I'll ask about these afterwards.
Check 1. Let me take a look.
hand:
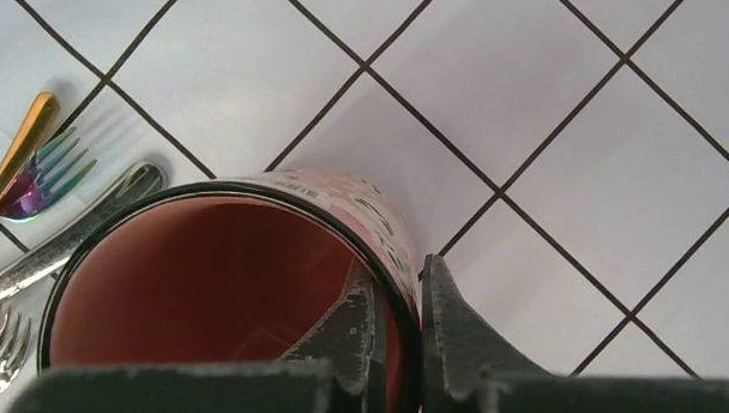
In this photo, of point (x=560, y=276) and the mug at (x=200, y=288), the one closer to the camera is the mug at (x=200, y=288).
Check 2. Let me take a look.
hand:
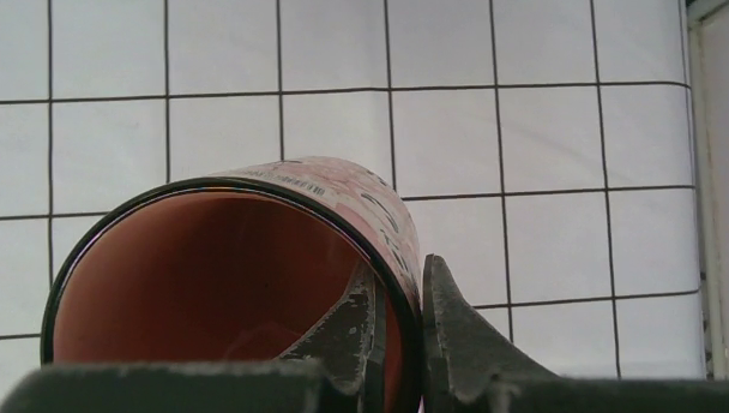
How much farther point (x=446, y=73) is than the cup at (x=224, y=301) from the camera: 22.7 centimetres.
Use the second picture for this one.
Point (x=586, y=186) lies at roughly 38.7 centimetres from the camera.
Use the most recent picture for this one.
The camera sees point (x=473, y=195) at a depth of 38.7 centimetres.
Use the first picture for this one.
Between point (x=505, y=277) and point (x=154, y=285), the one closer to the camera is point (x=154, y=285).
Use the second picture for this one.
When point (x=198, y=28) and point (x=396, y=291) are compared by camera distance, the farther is point (x=198, y=28).
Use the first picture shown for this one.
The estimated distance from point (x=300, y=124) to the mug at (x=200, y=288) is 10.0 centimetres.
